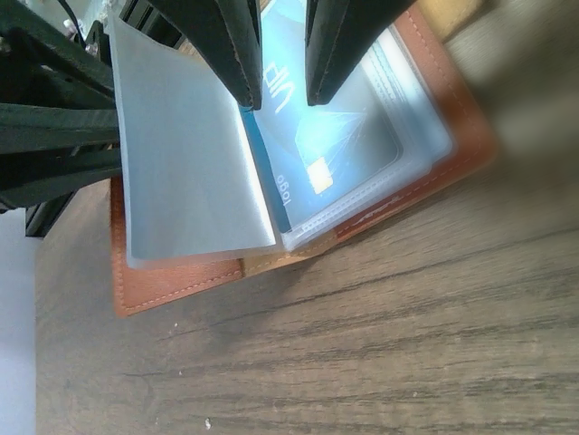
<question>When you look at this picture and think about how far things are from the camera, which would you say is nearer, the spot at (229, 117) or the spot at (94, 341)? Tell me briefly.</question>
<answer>The spot at (229, 117), I think.</answer>
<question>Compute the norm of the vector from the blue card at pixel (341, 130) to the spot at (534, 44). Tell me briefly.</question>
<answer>roughly 0.055 m</answer>
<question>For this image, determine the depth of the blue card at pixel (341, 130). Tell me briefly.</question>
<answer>That's 0.116 m.</answer>
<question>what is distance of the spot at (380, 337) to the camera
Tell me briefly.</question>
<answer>It's roughly 0.117 m from the lens.</answer>
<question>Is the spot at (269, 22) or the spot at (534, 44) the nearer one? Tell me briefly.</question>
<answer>The spot at (534, 44) sits closer.</answer>
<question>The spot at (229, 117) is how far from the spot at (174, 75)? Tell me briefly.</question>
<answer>The distance is about 0.026 m.</answer>
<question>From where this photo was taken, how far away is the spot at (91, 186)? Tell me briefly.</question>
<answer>It's roughly 0.352 m from the lens.</answer>
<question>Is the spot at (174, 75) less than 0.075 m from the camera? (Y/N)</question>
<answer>N</answer>
